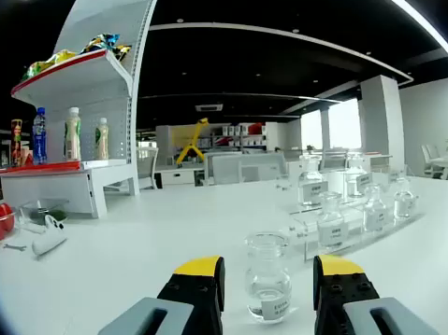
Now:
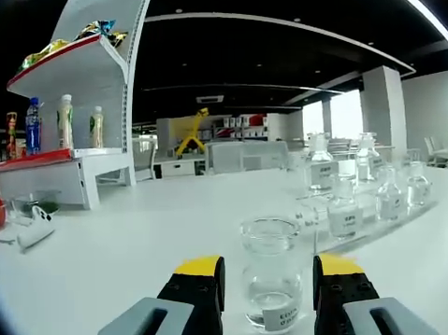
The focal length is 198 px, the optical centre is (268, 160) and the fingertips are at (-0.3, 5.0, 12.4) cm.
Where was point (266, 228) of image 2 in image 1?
[263, 241]
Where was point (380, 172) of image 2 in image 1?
[366, 189]
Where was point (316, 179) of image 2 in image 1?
[308, 197]
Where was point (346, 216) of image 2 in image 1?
[333, 229]
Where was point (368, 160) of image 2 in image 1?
[356, 178]
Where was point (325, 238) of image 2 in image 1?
[314, 247]
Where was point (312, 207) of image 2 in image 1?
[303, 222]
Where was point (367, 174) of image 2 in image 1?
[354, 191]
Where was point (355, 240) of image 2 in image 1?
[342, 249]
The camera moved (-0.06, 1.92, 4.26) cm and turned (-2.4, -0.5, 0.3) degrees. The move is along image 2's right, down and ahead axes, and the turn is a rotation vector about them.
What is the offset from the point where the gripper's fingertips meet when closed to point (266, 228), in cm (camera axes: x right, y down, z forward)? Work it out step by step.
Match in image 1: (263, 241)
Lens distortion: small
Without the rotation = (263, 241) rotated by (2.4, 0.5, -0.3) degrees = (265, 231)
Parallax in y = 231 - 228 = 3 px, too small to triangulate
Depth by eye ≈ 11.8 cm
Right of the camera = (x - centre x) · depth / focal length = (266 - 268) · 11.8 / 198 = -0.1 cm
Down from the camera = (y - centre y) · depth / focal length = (228 - 160) · 11.8 / 198 = 4.1 cm
Offset = (right, down, depth) - fingertips = (-0.1, 4.1, 11.8) - (-0.3, 5.0, 12.4) = (0.2, -0.9, -0.6) cm
Between the fingers? yes
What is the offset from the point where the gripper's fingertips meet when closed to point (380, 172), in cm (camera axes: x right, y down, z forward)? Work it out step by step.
Match in image 1: (366, 189)
Lens distortion: too large to triangulate
Depth by eye ≈ 30.1 cm
Right of the camera ≈ 19.3 cm
Down from the camera ≈ 2.0 cm
Offset = (right, down, depth) - fingertips = (19.3, 2.0, 30.1) - (-0.3, 5.0, 12.4) = (19.6, -3.0, 17.7) cm
Between the fingers? no
